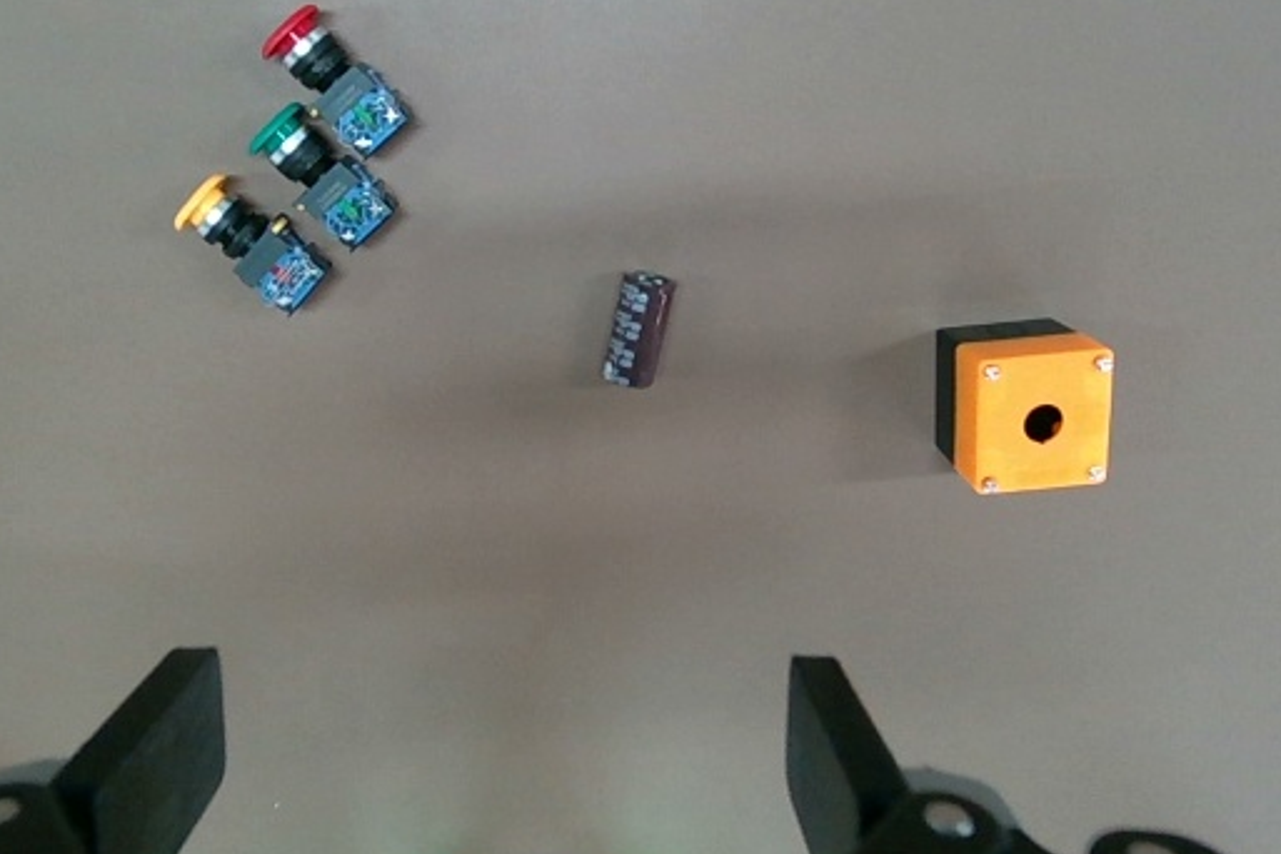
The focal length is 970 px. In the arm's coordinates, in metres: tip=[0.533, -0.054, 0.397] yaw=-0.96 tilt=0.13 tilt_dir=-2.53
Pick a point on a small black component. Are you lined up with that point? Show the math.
Small black component: at (638, 333)
Spot straight below the gripper: (550, 262)
Gap right in the image ≈ 0.048 m
Gap up in the image ≈ -0.036 m
Image right, in the arm's axes = (cos(yaw), sin(yaw)) = (cos(-0.96), sin(-0.96)) = (0.574, -0.819)
Image up, in the arm's axes = (-sin(yaw), cos(yaw)) = (0.819, 0.574)
Move = gap right × image right + gap up × image up = 0.048 × (0.574, -0.819) + (-0.036) × (0.819, 0.574) = (-0.002, -0.060) m
Target = tip + move = (0.533, -0.054) + (-0.002, -0.060) = (0.531, -0.114) m
Length of the move = √((-0.002)² + (-0.060)²) = 0.060 m
Lined up (within 0.02 m)? 0.060 ≥ 0.02, so no
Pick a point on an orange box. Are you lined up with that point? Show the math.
Orange box: at (1032, 410)
Spot straight below the gripper: (550, 262)
Gap right in the image ≈ 0.261 m
Gap up in the image ≈ -0.077 m
Image right, in the arm's axes = (cos(yaw), sin(yaw)) = (cos(-0.96), sin(-0.96)) = (0.574, -0.819)
Image up, in the arm's axes = (-sin(yaw), cos(yaw)) = (0.819, 0.574)
Move = gap right × image right + gap up × image up = 0.261 × (0.574, -0.819) + (-0.077) × (0.819, 0.574) = (0.087, -0.258) m
Target = tip + move = (0.533, -0.054) + (0.087, -0.258) = (0.620, -0.312) m
Length of the move = √(0.087² + (-0.258)²) = 0.272 m
Lined up (within 0.02 m)? 0.272 ≥ 0.02, so no
